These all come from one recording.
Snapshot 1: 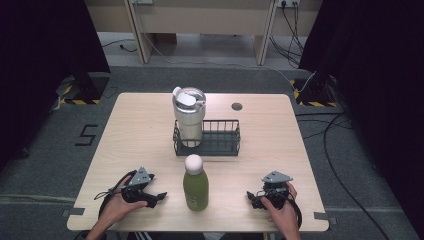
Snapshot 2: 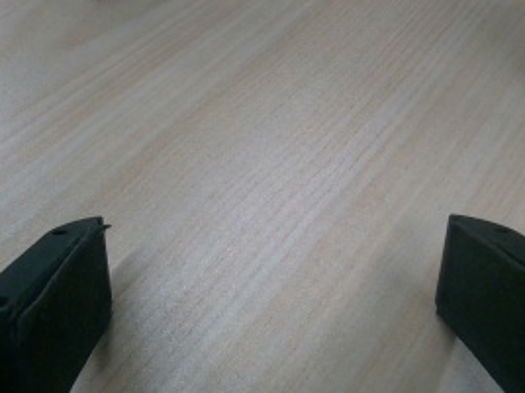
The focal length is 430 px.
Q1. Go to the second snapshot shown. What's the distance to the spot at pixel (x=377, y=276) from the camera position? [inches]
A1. Around 4.4 inches.

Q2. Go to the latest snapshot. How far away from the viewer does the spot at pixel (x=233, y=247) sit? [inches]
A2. Around 4.4 inches.

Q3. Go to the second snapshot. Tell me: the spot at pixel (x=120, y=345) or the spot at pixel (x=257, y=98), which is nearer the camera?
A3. The spot at pixel (x=120, y=345).

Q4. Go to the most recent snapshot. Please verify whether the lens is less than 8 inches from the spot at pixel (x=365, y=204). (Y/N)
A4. Y.

